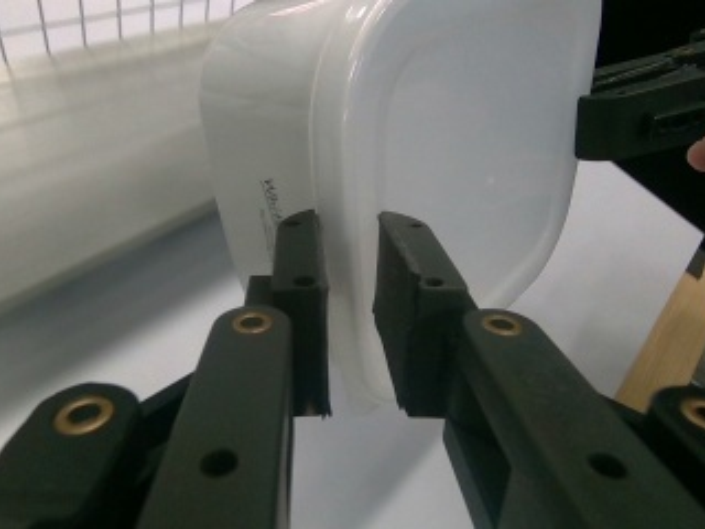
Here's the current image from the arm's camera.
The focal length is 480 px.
**Question:** Please report the distance between the lens and the spot at pixel [322, 501].
A: 21.4 centimetres B: 43.6 centimetres C: 181.8 centimetres D: 89.1 centimetres
**Answer:** A

**Question:** How far does the spot at pixel [228, 358] lie from the point of view of this shot?
A: 1.7 centimetres B: 0.9 centimetres C: 6.5 centimetres D: 3.3 centimetres
**Answer:** C

**Question:** Between the spot at pixel [228, 358] and the spot at pixel [302, 111], what's the distance?
A: 17.2 centimetres B: 4.5 centimetres C: 7.1 centimetres D: 11.0 centimetres
**Answer:** C

**Question:** Need depth of the spot at pixel [302, 111] from the camera.
A: 22.3 centimetres B: 11.5 centimetres C: 43.3 centimetres
**Answer:** B

**Question:** The spot at pixel [67, 252] is how far from the camera?
A: 10.1 centimetres B: 48.1 centimetres C: 22.0 centimetres
**Answer:** C

**Question:** Need depth of the spot at pixel [692, 366] from the camera.
A: 36.5 centimetres B: 17.7 centimetres
**Answer:** A

